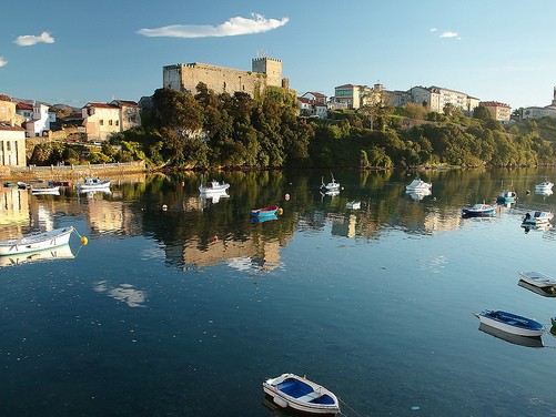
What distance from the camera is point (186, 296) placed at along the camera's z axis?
2634 cm

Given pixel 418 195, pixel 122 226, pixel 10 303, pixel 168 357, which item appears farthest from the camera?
pixel 418 195

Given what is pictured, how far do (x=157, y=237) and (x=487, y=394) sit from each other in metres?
29.2

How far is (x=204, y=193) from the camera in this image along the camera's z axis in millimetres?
65443

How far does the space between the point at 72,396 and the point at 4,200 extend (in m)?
48.8

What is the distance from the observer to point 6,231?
1617 inches

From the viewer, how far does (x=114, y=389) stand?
17.3m

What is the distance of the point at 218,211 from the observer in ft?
179

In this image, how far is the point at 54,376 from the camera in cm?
1810

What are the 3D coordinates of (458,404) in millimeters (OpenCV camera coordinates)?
(6061, 6564, 16458)

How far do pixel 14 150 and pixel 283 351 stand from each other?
74327mm

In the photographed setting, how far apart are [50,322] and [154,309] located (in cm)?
453

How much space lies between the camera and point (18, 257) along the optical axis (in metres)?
33.8

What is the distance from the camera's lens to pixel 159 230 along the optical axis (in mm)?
43736

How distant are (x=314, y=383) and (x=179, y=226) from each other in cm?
3034

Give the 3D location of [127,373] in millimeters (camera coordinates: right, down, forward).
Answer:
(-5457, 5972, 18348)

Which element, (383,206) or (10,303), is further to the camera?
(383,206)

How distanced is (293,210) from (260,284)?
28979 mm

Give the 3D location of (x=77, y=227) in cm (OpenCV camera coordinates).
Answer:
(-1729, 168, 4387)

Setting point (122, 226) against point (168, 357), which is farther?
point (122, 226)

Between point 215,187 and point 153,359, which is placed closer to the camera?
point 153,359

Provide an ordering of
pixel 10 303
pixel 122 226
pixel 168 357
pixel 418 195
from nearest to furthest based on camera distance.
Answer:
pixel 168 357 → pixel 10 303 → pixel 122 226 → pixel 418 195

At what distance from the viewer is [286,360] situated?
1929 cm
